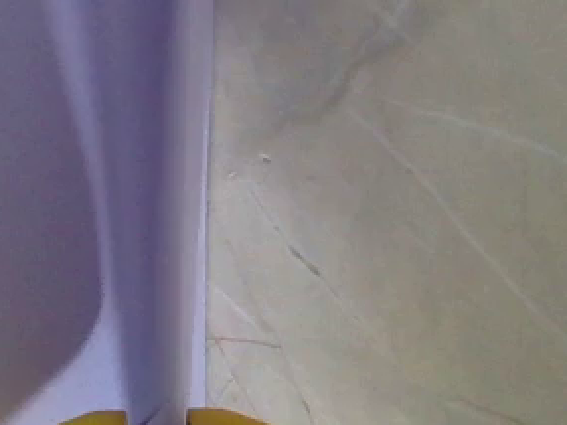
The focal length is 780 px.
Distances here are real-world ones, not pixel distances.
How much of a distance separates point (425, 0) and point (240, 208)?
37mm

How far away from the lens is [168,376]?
118 millimetres

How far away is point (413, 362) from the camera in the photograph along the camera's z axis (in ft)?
0.330

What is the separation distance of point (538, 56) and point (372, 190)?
0.024 m

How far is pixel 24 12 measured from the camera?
104mm

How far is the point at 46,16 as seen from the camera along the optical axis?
0.104 metres

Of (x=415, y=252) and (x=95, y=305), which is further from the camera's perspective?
(x=95, y=305)

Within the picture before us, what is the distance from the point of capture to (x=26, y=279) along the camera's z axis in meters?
0.117

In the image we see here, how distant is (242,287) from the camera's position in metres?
0.112

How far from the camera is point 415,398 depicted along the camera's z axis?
0.334ft

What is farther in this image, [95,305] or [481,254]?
[95,305]

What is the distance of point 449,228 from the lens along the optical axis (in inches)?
3.69

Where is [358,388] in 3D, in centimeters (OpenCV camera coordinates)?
(0.9, 2.3, 10.6)

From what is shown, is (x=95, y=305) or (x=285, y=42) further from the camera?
(x=95, y=305)

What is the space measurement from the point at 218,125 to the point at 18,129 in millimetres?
30

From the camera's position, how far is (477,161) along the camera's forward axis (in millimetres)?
90

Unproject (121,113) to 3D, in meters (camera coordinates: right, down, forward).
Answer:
(-0.023, -0.014, 0.108)

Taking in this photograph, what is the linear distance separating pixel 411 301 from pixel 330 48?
3.2 centimetres

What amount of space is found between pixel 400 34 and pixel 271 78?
0.018 m

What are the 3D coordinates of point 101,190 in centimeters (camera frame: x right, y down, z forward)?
(-2.7, -0.3, 11.3)
